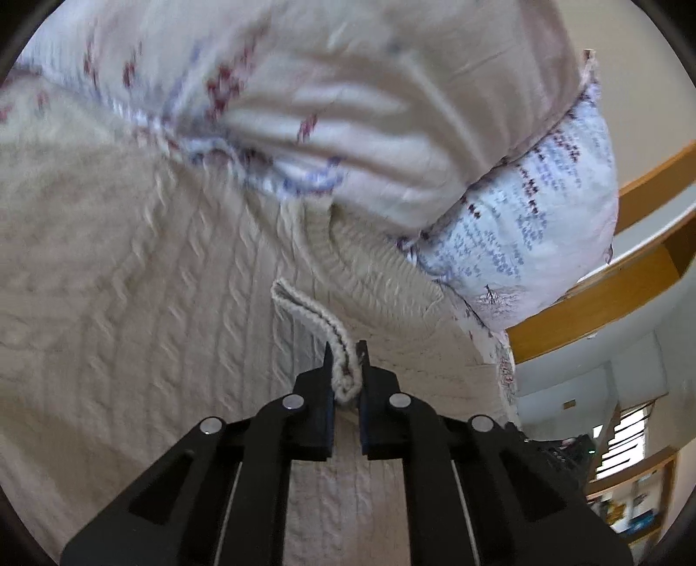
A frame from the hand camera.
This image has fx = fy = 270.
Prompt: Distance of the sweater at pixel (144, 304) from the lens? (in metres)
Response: 0.090m.

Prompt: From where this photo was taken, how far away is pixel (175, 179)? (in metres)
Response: 0.116m.

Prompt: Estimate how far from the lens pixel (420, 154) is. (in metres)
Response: 0.170m.

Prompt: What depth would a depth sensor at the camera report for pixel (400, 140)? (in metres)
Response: 0.157m.

